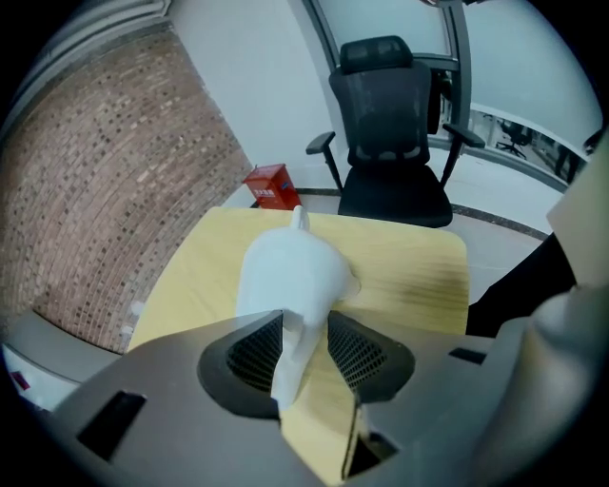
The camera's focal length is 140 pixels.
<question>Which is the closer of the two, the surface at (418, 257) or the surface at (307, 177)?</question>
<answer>surface at (418, 257)</answer>
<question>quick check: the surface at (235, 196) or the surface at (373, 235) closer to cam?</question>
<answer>surface at (373, 235)</answer>
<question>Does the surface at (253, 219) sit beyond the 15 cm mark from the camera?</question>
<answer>yes</answer>
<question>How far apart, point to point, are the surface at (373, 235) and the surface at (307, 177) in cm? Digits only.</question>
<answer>134.4</answer>
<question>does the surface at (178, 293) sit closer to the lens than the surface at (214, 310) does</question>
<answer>no</answer>
